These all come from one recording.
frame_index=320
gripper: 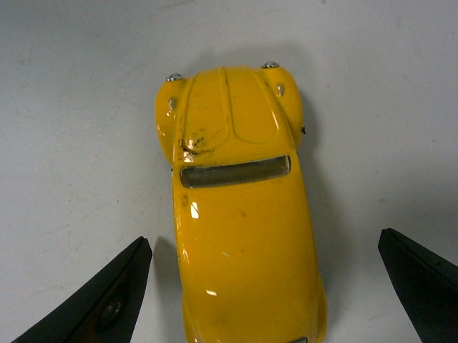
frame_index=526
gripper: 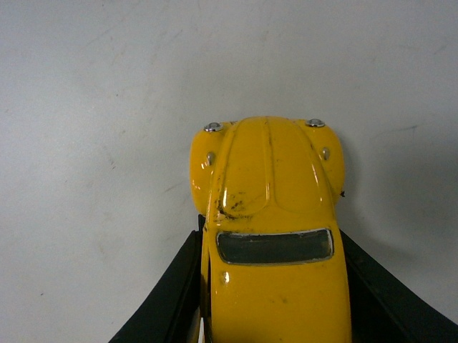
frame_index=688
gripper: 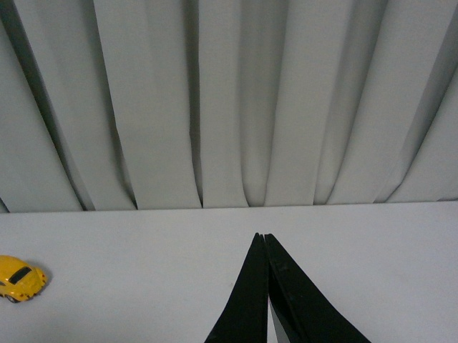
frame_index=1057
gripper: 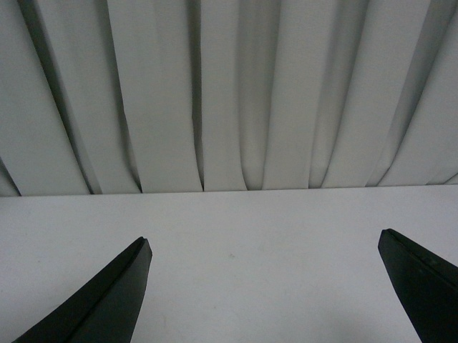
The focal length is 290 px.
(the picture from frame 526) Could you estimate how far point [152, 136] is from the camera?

108 mm

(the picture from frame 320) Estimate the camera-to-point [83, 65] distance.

116 mm

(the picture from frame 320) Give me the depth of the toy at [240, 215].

81 mm

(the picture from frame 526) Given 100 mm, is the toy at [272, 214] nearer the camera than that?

yep

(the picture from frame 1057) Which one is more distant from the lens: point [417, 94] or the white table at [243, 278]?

point [417, 94]

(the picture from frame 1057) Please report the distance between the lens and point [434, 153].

552 mm

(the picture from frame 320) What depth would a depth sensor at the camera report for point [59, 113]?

114 mm

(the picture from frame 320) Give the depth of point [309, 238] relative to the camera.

85 mm

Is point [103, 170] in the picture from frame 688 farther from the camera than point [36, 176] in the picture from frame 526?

yep

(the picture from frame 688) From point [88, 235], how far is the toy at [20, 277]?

128 mm

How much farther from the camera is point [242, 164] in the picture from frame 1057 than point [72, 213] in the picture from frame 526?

456 mm

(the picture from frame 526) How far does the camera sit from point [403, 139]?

109 mm

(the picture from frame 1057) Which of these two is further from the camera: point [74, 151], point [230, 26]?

point [74, 151]

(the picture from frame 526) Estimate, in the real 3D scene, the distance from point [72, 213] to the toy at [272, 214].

79 mm

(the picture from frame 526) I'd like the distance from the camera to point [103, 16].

109 mm

